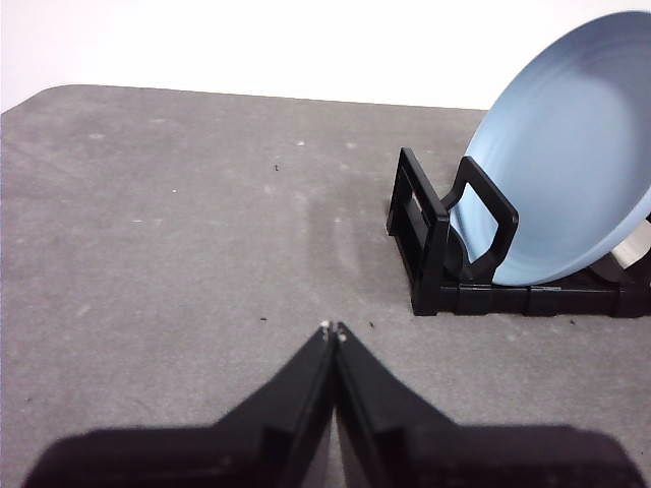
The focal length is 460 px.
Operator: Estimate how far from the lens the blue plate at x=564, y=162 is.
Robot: approx. 34.2 centimeters
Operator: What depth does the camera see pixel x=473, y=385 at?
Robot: approx. 27.1 centimeters
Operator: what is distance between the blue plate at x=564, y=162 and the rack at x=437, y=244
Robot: approx. 13.1 centimeters
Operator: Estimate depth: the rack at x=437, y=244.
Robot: approx. 29.2 centimeters
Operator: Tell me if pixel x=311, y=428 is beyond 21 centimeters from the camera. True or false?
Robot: false
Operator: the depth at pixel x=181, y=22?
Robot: approx. 66.9 centimeters
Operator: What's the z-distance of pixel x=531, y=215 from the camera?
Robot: approx. 35.2 centimeters
